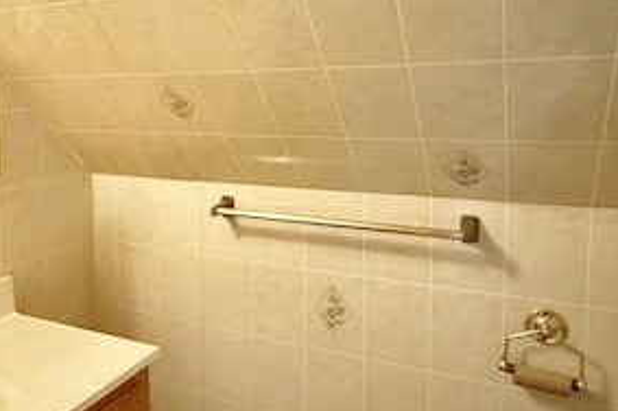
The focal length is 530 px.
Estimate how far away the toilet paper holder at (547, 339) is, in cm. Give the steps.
Edge pixels: (497, 360), (586, 360)
Actual span ≈ 19.7 cm
Apparent span = 586 − 497 = 89 px
Distance from the camera = focal length × actual span ÷ apparent span = 530 × 19.7 ÷ 89 = 117.3 cm
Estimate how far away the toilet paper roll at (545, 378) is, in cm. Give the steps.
Edge pixels: (510, 372), (580, 390)
Actual span ≈ 15.9 cm
Apparent span = √((580 − 510)² + (390 − 372)²) = 72 px
Distance from the camera = focal length × actual span ÷ apparent span = 530 × 15.9 ÷ 72 = 117.0 cm
